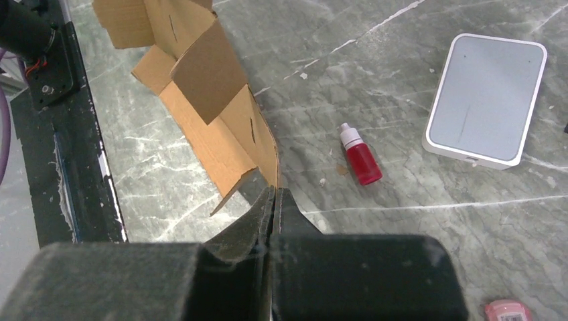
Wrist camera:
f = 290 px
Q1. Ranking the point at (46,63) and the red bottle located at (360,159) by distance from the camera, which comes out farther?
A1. the point at (46,63)

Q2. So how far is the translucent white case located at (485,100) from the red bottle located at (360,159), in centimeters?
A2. about 11.0 centimeters

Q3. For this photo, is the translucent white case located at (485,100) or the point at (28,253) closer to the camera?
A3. the translucent white case located at (485,100)

